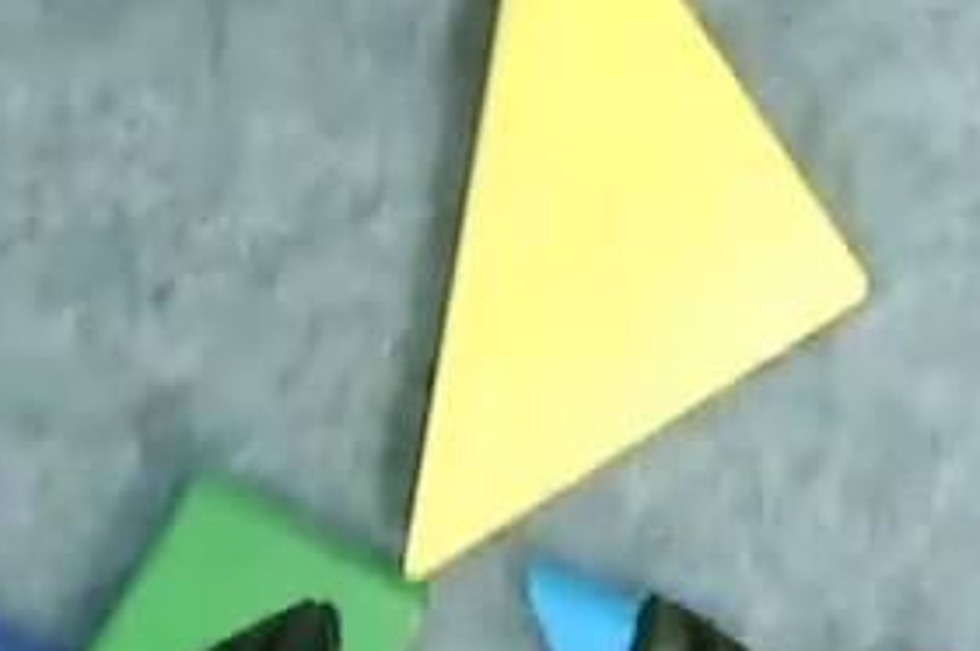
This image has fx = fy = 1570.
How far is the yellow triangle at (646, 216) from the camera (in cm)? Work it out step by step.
Actual span ~ 4.6 cm
Edge pixels: (467, 186), (850, 251)
Span in the image = sqrt((850 - 467)**2 + (251 - 186)**2) = 388 px
Depth = focal length * actual span / span in the image = 1570 * 4.6 / 388 = 18.6 cm
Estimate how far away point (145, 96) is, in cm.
19.1
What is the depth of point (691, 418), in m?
0.205
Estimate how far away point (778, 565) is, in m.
0.213
